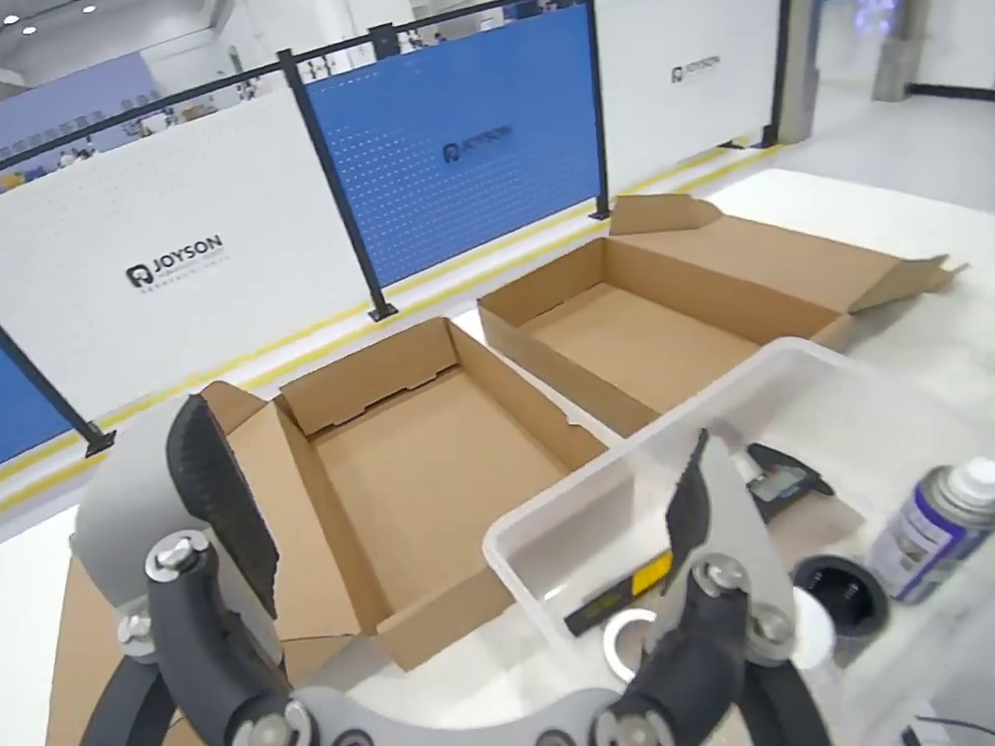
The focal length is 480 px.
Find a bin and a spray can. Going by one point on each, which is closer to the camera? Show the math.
Bin: pixel (794, 364), depth ≈ 37.4 cm
Spray can: pixel (943, 523), depth ≈ 24.9 cm
Depths: 24.9 < 37.4
Closer: spray can
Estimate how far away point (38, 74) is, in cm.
280.4
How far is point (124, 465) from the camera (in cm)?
9.1
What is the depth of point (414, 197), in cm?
234.6
